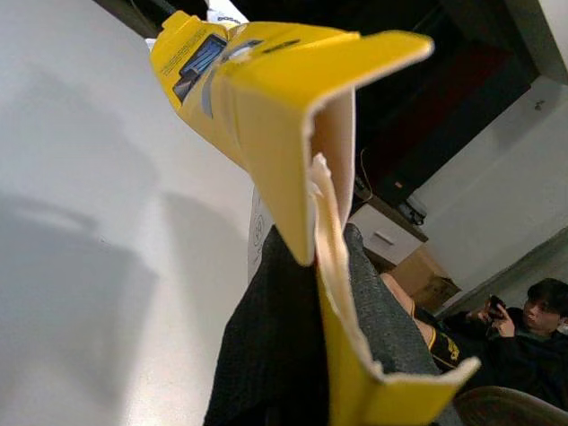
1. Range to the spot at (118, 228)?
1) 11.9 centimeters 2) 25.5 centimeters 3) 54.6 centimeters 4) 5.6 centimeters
2
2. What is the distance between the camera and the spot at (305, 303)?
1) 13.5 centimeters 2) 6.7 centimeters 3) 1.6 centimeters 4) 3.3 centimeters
2
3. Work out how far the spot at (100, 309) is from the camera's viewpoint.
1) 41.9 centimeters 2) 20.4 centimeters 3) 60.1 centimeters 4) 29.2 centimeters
2
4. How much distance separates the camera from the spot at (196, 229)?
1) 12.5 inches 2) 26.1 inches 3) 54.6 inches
1
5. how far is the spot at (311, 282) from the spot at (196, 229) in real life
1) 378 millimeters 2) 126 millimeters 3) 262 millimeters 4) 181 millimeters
3
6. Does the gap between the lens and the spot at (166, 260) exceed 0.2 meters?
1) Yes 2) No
1
